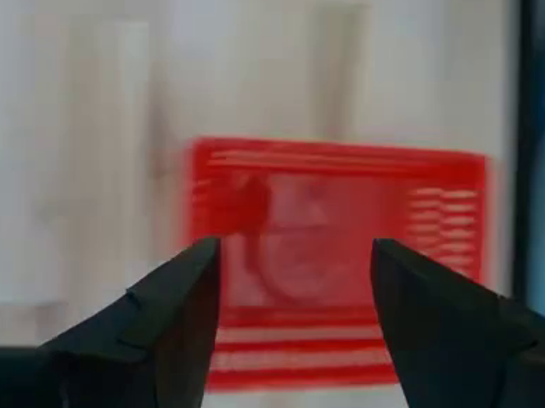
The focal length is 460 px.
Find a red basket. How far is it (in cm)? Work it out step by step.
Location: (295, 199)
Edge pixels: (337, 145), (337, 384)
Size in pixels = 384 - 145 = 239 px
Real size: about 14.2 cm
Distance from the camera = focal length * real size / size in pixels = 460 * 14.2 / 239 = 27.3 cm
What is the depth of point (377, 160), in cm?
27.6
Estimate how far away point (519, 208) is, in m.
0.302
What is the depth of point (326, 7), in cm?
26.9
